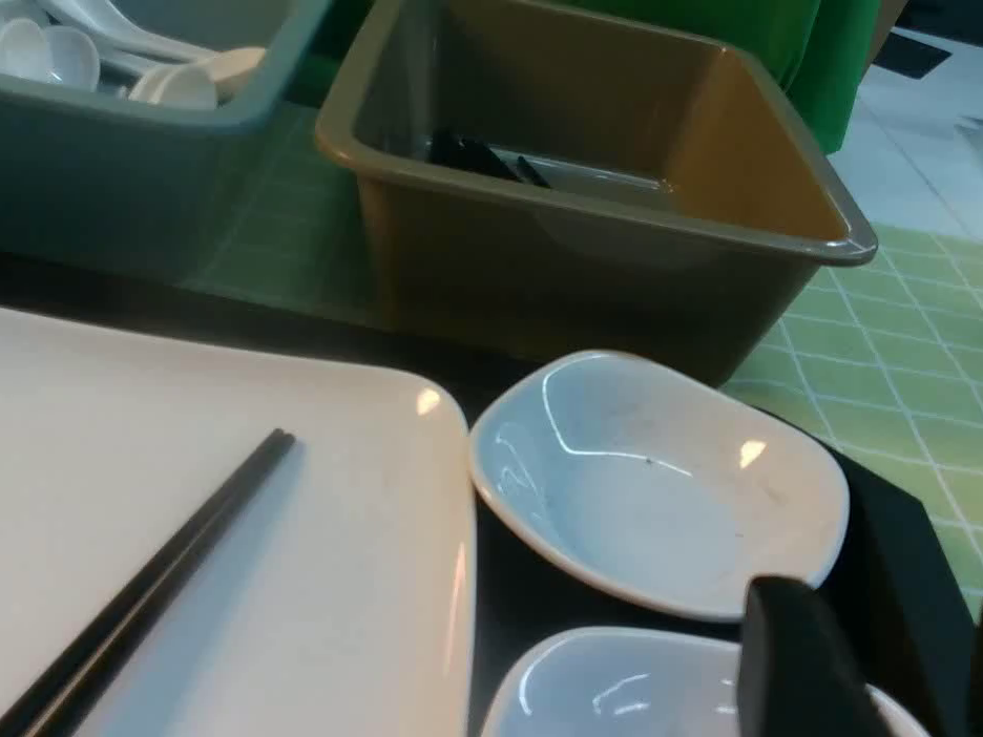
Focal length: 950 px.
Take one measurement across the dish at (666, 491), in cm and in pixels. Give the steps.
Real span ≈ 12.7 cm
Edge pixels: (487, 410), (829, 569)
Span in the image = √((829 - 487)² + (569 - 410)²) = 377 px
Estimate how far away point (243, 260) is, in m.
0.461
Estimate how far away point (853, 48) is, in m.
0.665
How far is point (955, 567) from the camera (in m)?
0.370
